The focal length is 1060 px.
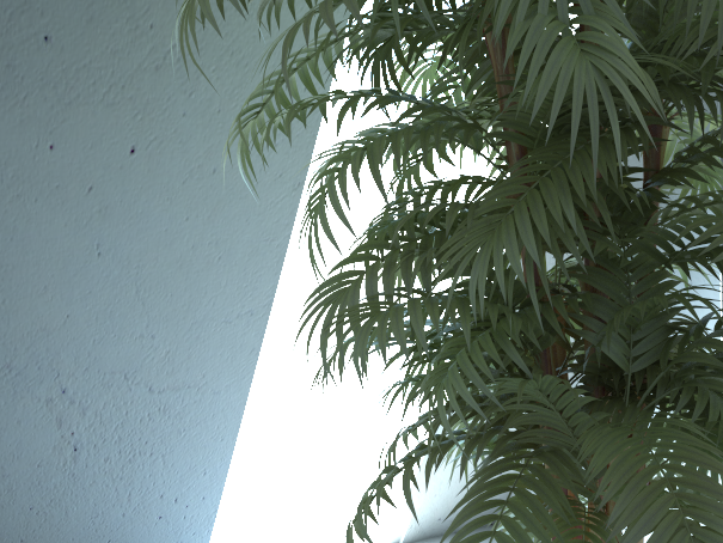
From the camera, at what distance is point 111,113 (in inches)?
80.1

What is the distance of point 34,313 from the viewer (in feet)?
7.38

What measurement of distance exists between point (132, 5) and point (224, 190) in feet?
1.57

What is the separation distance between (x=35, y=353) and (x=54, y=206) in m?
0.39

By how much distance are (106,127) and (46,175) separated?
0.50ft

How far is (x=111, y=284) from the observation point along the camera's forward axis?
7.52 feet

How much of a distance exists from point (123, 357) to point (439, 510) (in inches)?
56.7

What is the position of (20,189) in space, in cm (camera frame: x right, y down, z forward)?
(-66, -16, 205)

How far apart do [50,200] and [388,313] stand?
1.12 metres

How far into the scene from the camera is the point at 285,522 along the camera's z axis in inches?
143

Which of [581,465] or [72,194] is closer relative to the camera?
[581,465]

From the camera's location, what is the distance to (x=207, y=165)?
7.25ft

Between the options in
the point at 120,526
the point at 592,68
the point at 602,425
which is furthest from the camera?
the point at 120,526

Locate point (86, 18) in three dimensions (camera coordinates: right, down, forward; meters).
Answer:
(-0.49, -0.45, 1.90)

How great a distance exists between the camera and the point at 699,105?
134cm

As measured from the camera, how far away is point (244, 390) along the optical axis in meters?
2.70

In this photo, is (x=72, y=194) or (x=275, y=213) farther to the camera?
(x=275, y=213)

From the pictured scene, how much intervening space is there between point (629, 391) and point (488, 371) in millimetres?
211

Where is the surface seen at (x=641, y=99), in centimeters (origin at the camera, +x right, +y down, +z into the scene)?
(33, -20, 129)

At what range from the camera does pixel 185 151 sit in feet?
7.10

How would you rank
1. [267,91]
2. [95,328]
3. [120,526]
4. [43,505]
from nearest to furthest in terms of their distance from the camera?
[267,91]
[95,328]
[43,505]
[120,526]

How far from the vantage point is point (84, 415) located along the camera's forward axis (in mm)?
2503

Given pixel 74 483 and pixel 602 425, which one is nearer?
pixel 602 425
